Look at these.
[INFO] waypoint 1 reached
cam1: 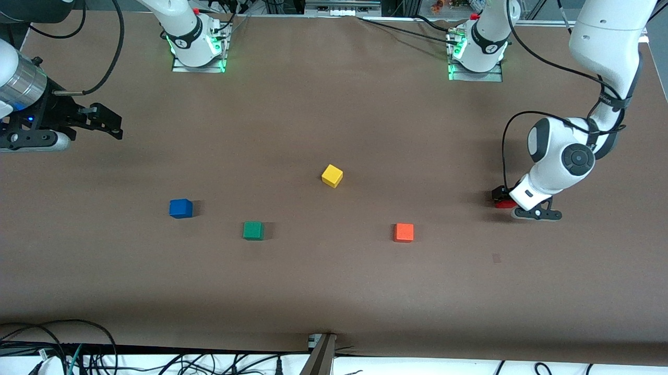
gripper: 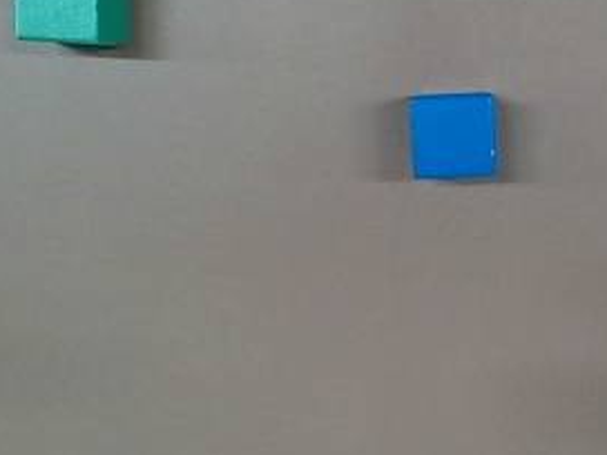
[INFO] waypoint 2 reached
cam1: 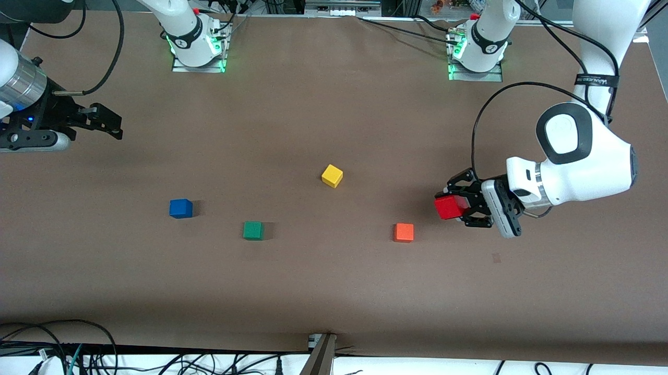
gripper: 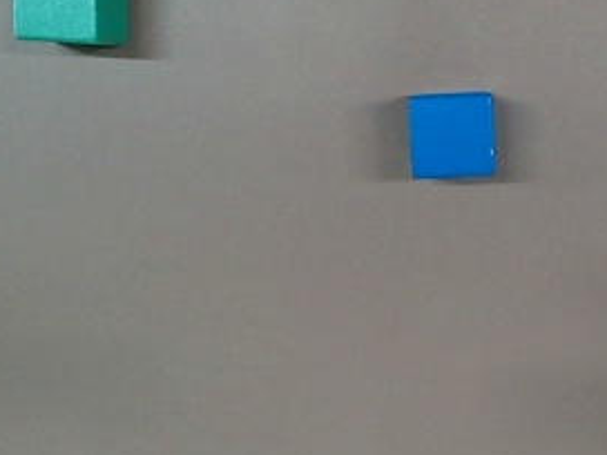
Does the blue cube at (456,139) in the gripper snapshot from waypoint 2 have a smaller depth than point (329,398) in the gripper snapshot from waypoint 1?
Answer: yes
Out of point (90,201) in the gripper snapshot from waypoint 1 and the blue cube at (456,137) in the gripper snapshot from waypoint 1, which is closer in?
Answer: the blue cube at (456,137) in the gripper snapshot from waypoint 1
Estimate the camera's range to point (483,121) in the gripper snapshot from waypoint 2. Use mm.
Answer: 499mm
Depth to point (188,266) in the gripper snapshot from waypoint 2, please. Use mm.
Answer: 601mm
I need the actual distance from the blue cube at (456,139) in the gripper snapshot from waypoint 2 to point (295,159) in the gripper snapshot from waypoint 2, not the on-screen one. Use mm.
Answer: 118mm
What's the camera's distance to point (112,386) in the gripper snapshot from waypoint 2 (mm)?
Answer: 626mm
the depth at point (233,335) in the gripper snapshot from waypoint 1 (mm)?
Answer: 605mm
